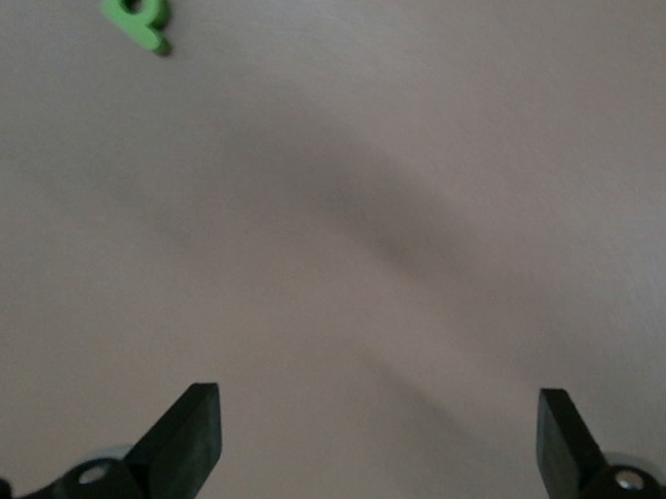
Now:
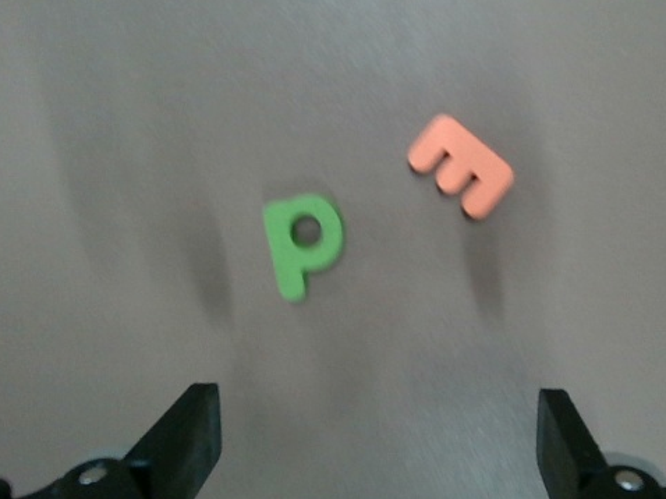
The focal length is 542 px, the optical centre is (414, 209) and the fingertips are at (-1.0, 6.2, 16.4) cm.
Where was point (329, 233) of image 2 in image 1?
out of view
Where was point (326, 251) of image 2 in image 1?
[152, 5]
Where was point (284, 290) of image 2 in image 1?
[144, 44]
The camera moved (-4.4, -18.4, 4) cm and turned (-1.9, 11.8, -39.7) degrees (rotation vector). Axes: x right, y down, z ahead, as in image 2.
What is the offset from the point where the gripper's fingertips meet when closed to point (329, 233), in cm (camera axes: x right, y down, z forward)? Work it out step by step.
Match in image 1: out of view, so can't triangulate
Estimated depth ≈ 17.5 cm
Right of the camera = (x - centre x) * depth / focal length = (329 - 414) * 17.5 / 542 = -2.7 cm
Down from the camera = (y - centre y) * depth / focal length = (233 - 209) * 17.5 / 542 = 0.8 cm
From the fingertips = (right, down, depth) - fingertips = (-2.7, 0.8, 17.5) - (-1.0, 6.2, 16.4) = (-1.7, -5.4, 1.1) cm
Between the fingers? no
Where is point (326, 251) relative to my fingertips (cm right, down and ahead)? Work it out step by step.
Match in image 1: (152, 5)
Lens distortion: small
Without the rotation = (152, 5) rotated by (1.9, -11.8, 39.7) degrees = (233, -210)
Shift in y = -210 - 251 = -461 px
Pixels from centre = -210 - 209 = -419 px
Depth = (focal length * move down - pixels from centre * move ahead) / shift = (542 * (-18.4) - (-419) * 4) / (-461) = (-9972.8 - (-1676)) / (-461) = -8296.8 / (-461) = 18.0 cm
Right of the camera = (x - centre x) * depth / focal length = (326 - 414) * 18.0 / 542 = -2.9 cm
Down from the camera = (y - centre y) * depth / focal length = (251 - 209) * 18.0 / 542 = 1.4 cm
From the fingertips = (right, down, depth) - fingertips = (-2.9, 1.4, 18.0) - (-1.0, 6.2, 16.4) = (-1.9, -4.8, 1.6) cm
Between the fingers? no
